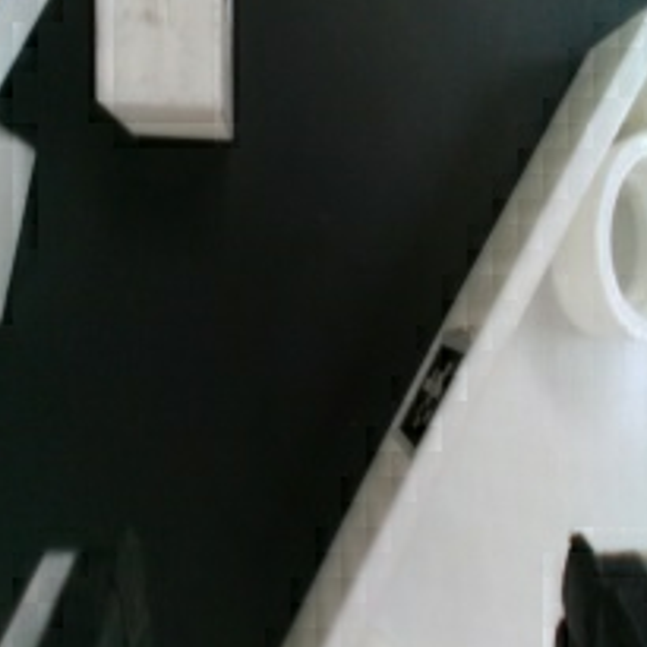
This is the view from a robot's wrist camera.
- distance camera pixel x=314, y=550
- 15.8 cm
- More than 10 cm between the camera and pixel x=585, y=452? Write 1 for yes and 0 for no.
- 1
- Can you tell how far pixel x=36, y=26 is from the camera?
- 14.9 cm
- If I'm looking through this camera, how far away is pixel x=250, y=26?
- 15.3 cm
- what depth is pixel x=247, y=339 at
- 15.6 cm
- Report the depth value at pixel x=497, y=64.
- 15.9 cm
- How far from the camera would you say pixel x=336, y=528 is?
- 15.9 cm
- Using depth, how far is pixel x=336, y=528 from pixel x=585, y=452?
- 8.2 cm
